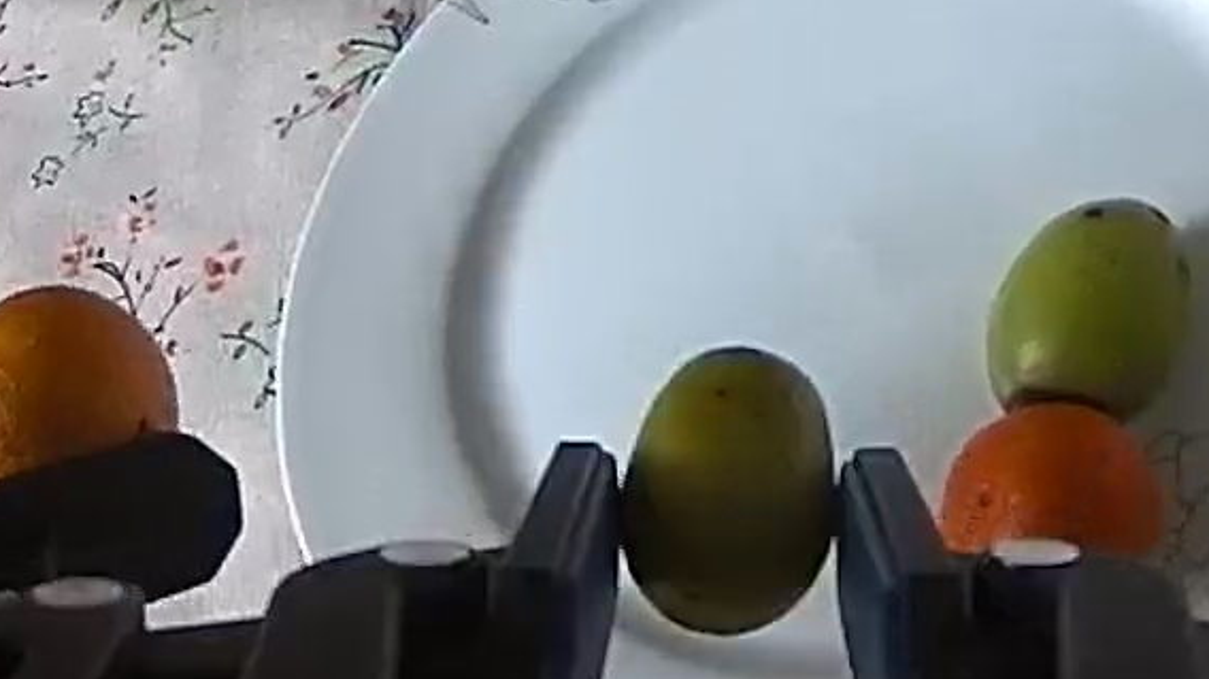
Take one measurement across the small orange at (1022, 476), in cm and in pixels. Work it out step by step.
Real size ≈ 2.7 cm
Edges: (949, 474), (1157, 480)
Size in pixels = √((1157 - 949)² + (480 - 474)²) = 208 px
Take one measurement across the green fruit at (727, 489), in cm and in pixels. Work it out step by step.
Real size ≈ 2.6 cm
Edges: (727, 348), (727, 633)
Size in pixels = 633 - 348 = 285 px
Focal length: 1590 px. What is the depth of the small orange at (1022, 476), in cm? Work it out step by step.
Depth = focal length × real size / size in pixels = 1590 × 2.7 / 208 = 20.6 cm
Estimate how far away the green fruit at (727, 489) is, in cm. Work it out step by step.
Depth = focal length × real size / size in pixels = 1590 × 2.6 / 285 = 14.5 cm
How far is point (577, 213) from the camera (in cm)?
27.8
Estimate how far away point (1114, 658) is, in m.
0.084
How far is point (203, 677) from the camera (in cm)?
8.7
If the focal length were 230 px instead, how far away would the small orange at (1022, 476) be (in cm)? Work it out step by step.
Depth = focal length × real size / size in pixels = 230 × 2.7 / 208 = 3.0 cm
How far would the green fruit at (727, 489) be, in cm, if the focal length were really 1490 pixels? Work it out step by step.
Depth = focal length × real size / size in pixels = 1490 × 2.6 / 285 = 13.6 cm
